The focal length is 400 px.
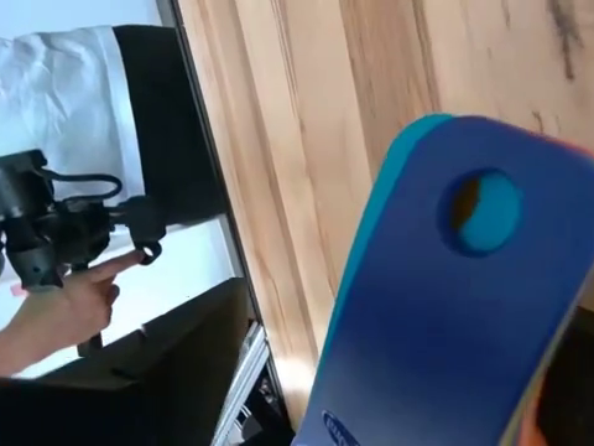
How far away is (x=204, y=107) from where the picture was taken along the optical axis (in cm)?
31.9

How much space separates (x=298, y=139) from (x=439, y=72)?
0.317 feet

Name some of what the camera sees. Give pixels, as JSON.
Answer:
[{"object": "dark blue handle", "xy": [470, 297]}]

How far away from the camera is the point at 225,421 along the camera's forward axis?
0.352 metres

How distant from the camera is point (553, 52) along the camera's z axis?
8.9cm

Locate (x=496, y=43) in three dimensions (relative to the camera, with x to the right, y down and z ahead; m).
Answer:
(0.053, -0.047, 0.101)

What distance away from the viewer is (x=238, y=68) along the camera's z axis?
24.4 centimetres

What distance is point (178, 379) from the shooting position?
71mm

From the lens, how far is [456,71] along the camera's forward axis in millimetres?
114

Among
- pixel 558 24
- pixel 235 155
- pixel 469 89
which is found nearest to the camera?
pixel 558 24

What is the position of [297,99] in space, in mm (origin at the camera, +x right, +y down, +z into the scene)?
(1, -60, 196)

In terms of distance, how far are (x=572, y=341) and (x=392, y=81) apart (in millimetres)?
100

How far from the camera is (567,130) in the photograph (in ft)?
0.301

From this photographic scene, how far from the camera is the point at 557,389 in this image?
0.074 meters

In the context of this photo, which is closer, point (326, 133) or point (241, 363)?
point (326, 133)

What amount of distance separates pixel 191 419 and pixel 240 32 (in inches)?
8.22

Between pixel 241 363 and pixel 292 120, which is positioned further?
pixel 241 363

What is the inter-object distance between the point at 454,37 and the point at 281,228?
0.168 meters
